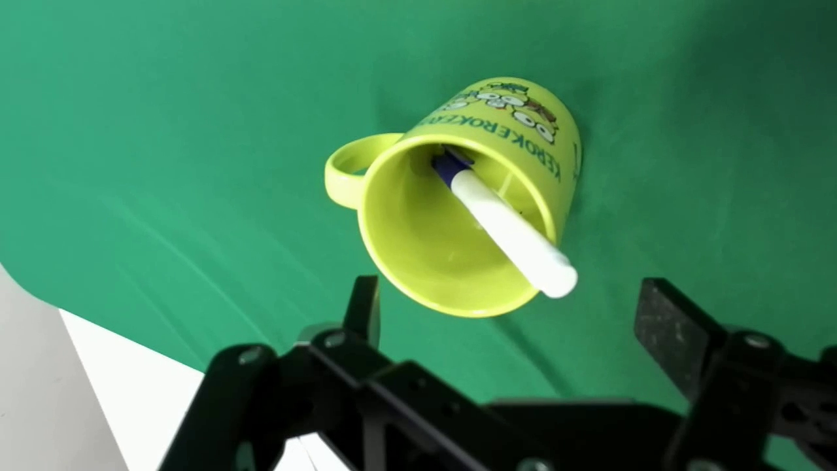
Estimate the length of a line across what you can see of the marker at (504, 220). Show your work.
Physical size: about 1.4 cm
Opposite edges: (489, 236), (514, 211)
Apparent size = sqrt((514 - 489)^2 + (236 - 211)^2) = 35 px
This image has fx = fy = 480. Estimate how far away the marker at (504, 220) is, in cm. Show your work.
Depth = focal length * physical size / apparent size = 480 * 1.4 / 35 = 19.2 cm
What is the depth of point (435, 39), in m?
0.258
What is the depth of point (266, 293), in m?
0.424
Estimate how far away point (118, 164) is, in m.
0.415
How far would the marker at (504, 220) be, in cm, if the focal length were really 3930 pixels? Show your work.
Depth = focal length * physical size / apparent size = 3930 * 1.4 / 35 = 157.2 cm
